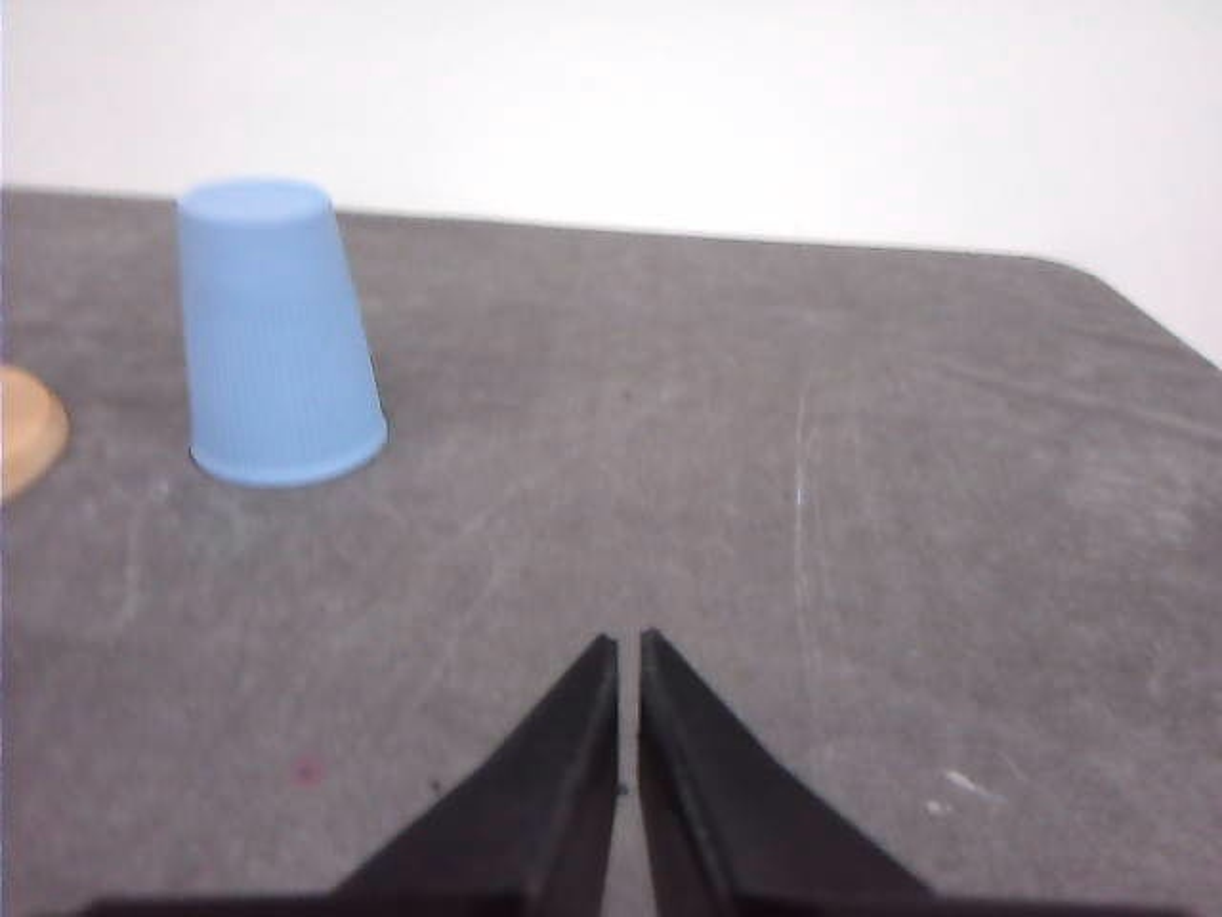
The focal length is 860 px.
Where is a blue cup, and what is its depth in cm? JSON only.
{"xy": [287, 409], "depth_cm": 35.2}
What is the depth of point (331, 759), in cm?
25.2
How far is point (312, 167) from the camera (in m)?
0.684
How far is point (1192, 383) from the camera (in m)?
0.526
